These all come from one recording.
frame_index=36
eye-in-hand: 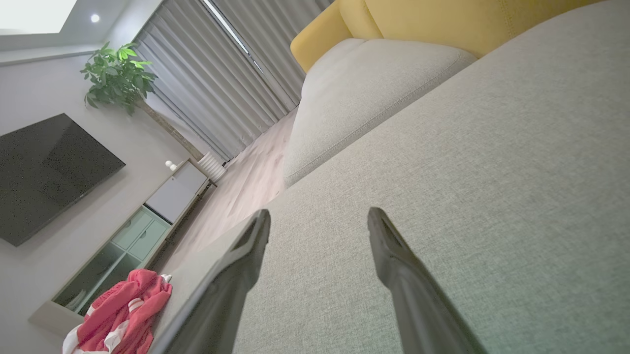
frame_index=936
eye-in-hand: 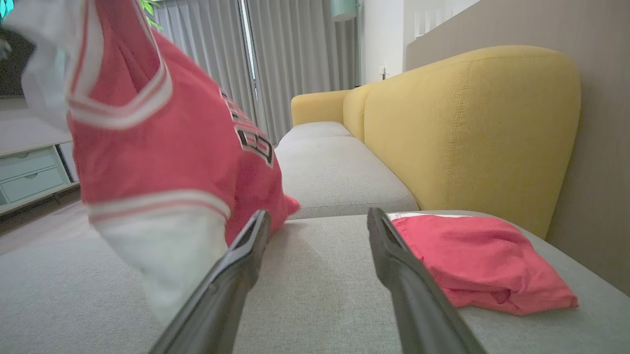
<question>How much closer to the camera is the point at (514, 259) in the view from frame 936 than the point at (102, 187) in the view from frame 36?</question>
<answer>81 inches</answer>
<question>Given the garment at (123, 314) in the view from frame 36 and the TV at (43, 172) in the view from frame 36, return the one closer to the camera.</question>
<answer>the garment</answer>
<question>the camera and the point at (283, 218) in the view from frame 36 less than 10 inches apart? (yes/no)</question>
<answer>no</answer>
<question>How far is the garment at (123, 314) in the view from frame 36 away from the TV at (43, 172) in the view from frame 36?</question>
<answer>96 inches</answer>
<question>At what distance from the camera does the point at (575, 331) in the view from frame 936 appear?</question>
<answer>8 inches</answer>
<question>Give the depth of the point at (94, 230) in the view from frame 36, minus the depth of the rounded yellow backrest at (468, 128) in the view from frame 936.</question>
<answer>62 inches</answer>
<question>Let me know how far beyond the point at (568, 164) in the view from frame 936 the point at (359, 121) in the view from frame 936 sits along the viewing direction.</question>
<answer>45 inches</answer>
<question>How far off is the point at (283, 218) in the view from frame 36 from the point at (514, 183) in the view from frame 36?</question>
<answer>11 inches</answer>
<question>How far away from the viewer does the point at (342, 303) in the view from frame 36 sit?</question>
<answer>8 inches</answer>
